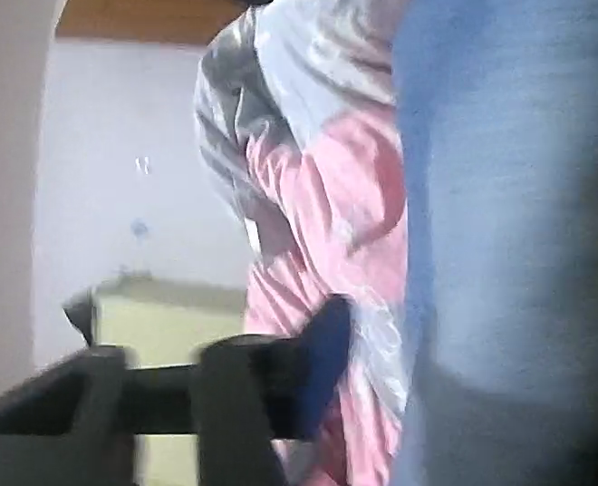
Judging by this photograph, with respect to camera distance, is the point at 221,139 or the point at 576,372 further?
the point at 221,139

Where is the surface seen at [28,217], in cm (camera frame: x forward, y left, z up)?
(289.5, 122.6, 8.3)

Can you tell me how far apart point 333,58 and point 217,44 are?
346 millimetres

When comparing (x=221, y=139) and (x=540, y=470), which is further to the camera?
(x=221, y=139)

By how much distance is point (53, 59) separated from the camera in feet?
9.216

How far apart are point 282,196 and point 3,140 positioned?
8.474ft

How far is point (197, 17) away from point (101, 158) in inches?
30.33

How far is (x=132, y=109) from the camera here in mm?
2783

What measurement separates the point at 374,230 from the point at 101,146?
2458mm

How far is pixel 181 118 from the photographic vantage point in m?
2.757

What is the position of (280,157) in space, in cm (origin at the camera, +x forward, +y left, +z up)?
(70.7, 2.0, 8.9)

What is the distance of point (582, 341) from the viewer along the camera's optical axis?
75 mm

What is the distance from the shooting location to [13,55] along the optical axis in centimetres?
282.9

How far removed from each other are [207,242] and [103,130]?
2.158 feet

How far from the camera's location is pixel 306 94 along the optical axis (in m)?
0.620

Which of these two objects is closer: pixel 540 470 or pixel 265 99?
pixel 540 470

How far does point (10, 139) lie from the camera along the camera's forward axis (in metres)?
2.868

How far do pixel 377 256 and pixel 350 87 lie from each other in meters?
0.147

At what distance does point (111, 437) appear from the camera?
76 millimetres

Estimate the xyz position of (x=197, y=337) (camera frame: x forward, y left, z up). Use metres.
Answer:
(2.442, 0.373, -0.344)

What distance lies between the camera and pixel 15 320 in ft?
9.703
